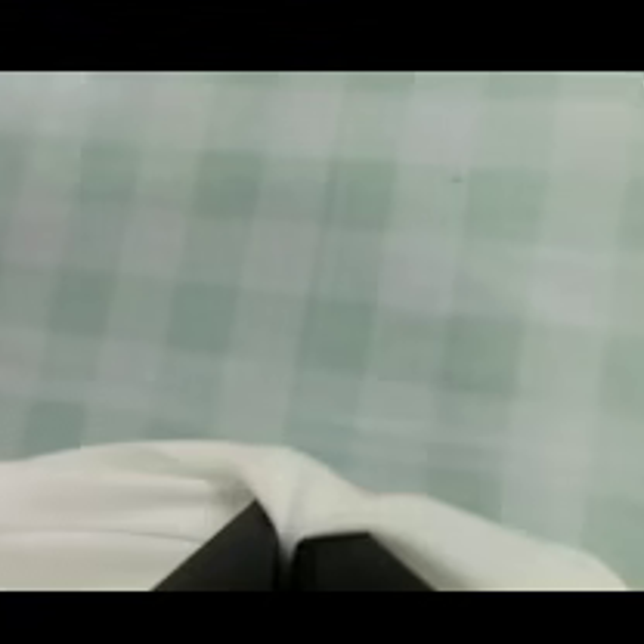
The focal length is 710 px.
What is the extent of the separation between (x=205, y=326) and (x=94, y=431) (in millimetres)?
89

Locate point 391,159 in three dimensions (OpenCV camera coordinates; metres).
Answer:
(0.039, -0.090, 0.407)

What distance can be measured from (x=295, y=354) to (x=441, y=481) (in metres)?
0.102

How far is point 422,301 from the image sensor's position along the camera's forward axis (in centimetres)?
38.4

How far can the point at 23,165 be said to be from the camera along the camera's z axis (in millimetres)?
448

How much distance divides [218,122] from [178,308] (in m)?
0.115

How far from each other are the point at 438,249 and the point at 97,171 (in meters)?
0.213

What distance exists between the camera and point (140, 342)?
1.336 ft

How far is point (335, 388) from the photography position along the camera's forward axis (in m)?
0.381

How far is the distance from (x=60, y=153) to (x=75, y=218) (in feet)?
0.150

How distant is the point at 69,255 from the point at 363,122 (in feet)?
0.629

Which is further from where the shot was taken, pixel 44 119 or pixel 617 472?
pixel 44 119

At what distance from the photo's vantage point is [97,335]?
1.354 ft

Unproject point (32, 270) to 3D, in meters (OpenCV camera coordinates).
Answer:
(-0.178, -0.032, 0.430)

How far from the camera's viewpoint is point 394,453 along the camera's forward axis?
367 millimetres

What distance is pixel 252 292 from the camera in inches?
15.84

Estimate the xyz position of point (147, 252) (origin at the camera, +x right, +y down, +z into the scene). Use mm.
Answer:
(-104, -41, 419)

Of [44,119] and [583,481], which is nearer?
[583,481]

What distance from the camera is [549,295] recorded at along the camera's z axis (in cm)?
37.4

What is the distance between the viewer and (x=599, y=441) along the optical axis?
1.150 feet
